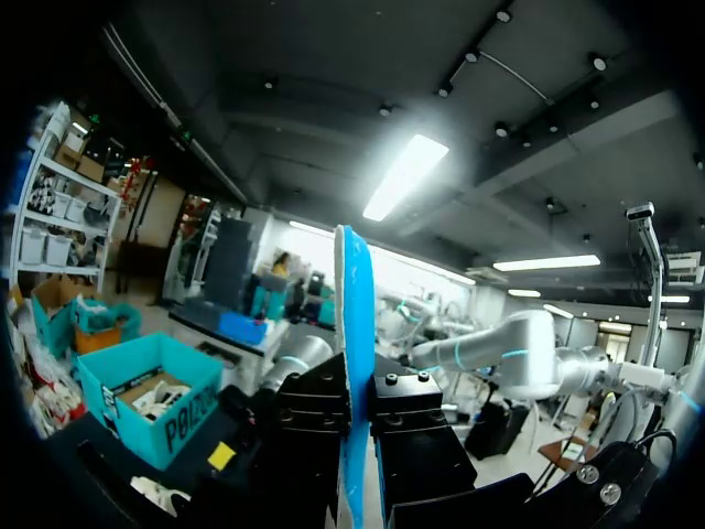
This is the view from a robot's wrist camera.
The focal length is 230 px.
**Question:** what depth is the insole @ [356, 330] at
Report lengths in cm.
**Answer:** Approx. 9 cm

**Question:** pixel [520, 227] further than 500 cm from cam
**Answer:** No

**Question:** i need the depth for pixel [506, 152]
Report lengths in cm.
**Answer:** Approx. 177 cm

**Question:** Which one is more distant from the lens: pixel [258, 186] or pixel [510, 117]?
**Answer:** Pixel [258, 186]

